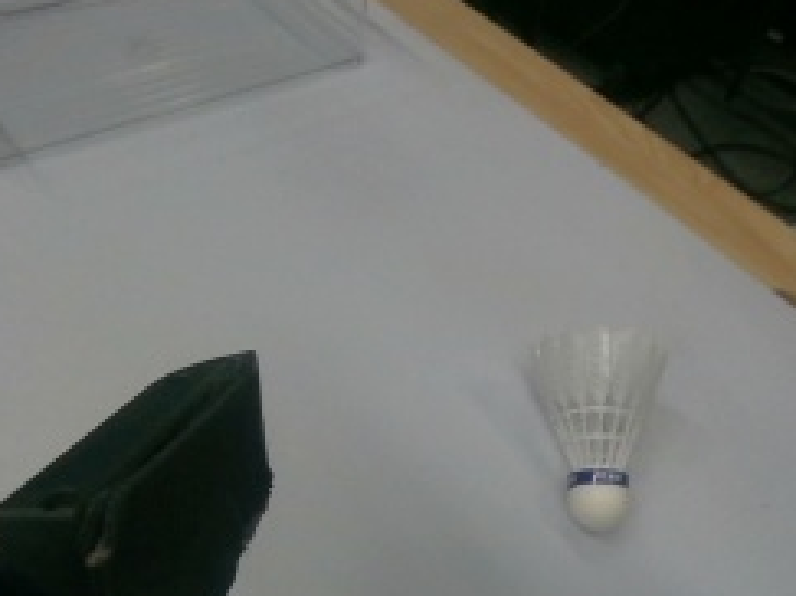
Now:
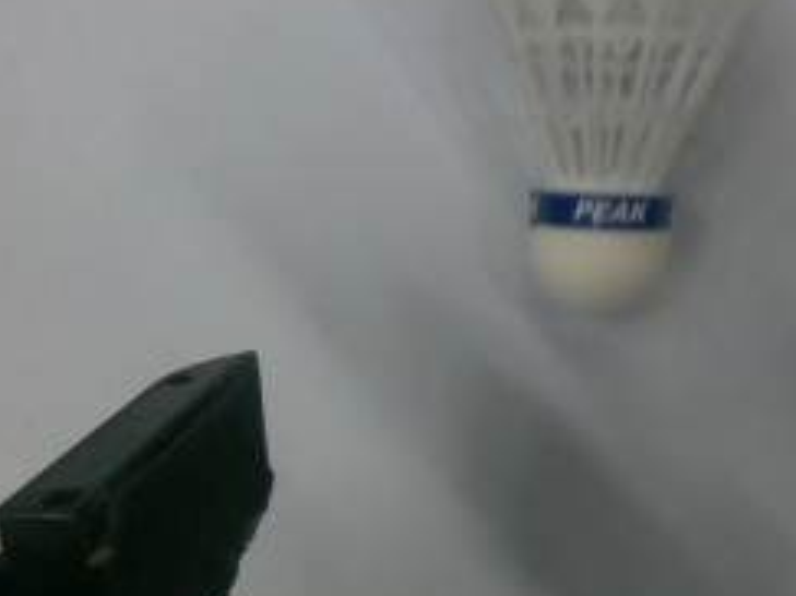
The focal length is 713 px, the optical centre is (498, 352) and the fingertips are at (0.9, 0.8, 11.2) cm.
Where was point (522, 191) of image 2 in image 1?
[561, 480]
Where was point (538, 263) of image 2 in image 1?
[572, 505]
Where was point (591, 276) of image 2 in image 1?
[601, 504]
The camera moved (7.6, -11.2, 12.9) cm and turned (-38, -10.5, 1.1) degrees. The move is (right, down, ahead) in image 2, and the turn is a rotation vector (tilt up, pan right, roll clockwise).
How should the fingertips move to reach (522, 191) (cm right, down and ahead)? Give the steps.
Same point in image 1: (561, 480)
Lens distortion: small
Corrected for the turn = (561, 480) rotated by (38, 10.5, -1.1) degrees = (715, -34)
Shift in y = -34 - 191 = -225 px
Pixels from centre = -34 - 352 = -386 px
Depth = (focal length · move down - pixels from centre · move ahead) / shift = (713 · (-11.2) - (-386) · 12.9) / (-225) = (-7985.6 - (-4979.4)) / (-225) = -3006.2 / (-225) = 13.4 cm
Right of the camera = (x - centre x) · depth / focal length = (522 - 498) · 13.4 / 713 = 0.5 cm
Down from the camera = (y - centre y) · depth / focal length = (191 - 352) · 13.4 / 713 = -3.0 cm
Offset = (right, down, depth) - fingertips = (0.5, -3.0, 13.4) - (0.9, 0.8, 11.2) = (-0.4, -3.8, 2.2) cm
Between the fingers? no
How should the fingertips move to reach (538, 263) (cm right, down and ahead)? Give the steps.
Same point in image 1: (572, 505)
Lens distortion: small
Corrected for the turn = (572, 505) rotated by (38, 10.5, -1.1) degrees = (725, -3)
Shift in y = -3 - 263 = -266 px
Pixels from centre = -3 - 352 = -355 px
Depth = (focal length · move down - pixels from centre · move ahead) / shift = (713 · (-11.2) - (-355) · 12.9) / (-266) = (-7985.6 - (-4579.5)) / (-266) = -3406.1 / (-266) = 12.8 cm
Right of the camera = (x - centre x) · depth / focal length = (538 - 498) · 12.8 / 713 = 0.7 cm
Down from the camera = (y - centre y) · depth / focal length = (263 - 352) · 12.8 / 713 = -1.6 cm
Offset = (right, down, depth) - fingertips = (0.7, -1.6, 12.8) - (0.9, 0.8, 11.2) = (-0.2, -2.4, 1.6) cm
Between the fingers? no
